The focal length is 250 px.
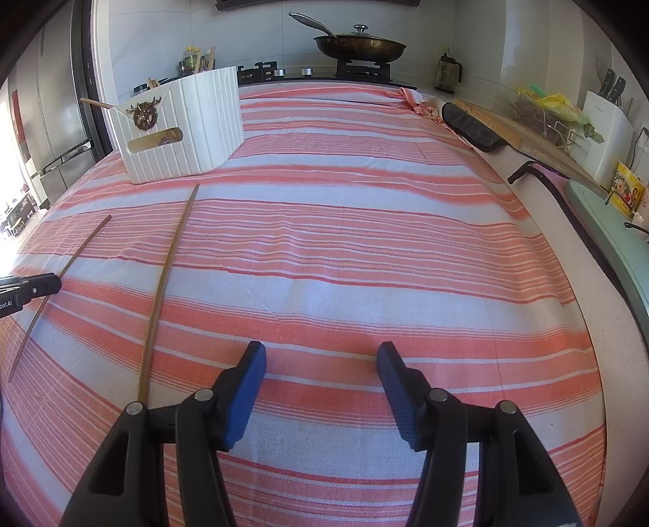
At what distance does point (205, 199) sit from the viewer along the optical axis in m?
0.214

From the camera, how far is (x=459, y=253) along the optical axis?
6.55 inches

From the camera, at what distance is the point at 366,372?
116 mm

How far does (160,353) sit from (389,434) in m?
0.129

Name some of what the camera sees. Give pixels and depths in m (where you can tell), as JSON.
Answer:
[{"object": "holder", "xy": [182, 125], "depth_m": 0.204}, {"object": "loose chopstick", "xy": [162, 283], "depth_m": 0.149}, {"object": "lidded pan", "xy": [360, 44]}]

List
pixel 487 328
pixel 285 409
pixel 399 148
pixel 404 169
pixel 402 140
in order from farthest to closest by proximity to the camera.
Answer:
1. pixel 402 140
2. pixel 399 148
3. pixel 404 169
4. pixel 487 328
5. pixel 285 409

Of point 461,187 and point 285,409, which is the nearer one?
point 285,409

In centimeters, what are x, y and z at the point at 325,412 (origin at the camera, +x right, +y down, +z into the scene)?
(0.3, 6.1, 10.3)

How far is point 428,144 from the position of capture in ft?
0.990

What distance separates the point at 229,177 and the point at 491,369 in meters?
0.284

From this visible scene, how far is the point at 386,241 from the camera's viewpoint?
175 millimetres

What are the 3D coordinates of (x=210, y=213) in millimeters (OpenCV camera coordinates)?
(-96, -58, 199)

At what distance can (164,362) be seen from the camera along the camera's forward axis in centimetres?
11.4

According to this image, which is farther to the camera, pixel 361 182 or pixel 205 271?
pixel 361 182

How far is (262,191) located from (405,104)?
0.512 m

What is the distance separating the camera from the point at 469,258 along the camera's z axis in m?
0.164

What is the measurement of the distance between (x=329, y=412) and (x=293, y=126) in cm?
40.0

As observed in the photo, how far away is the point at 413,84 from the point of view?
0.788 metres
